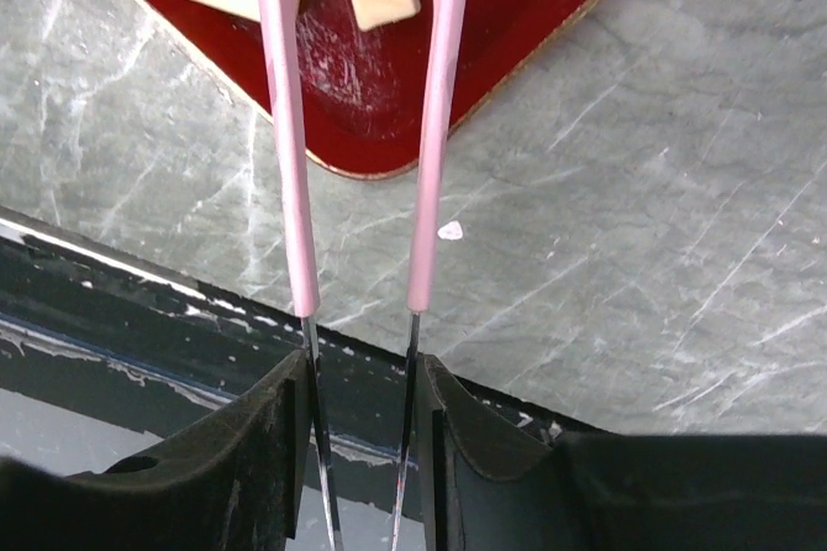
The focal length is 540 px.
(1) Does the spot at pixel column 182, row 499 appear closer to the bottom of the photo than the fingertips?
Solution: Yes.
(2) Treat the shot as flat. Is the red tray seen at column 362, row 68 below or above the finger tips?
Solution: Above.
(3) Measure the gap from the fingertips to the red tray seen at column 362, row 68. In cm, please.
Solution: Approximately 11 cm.
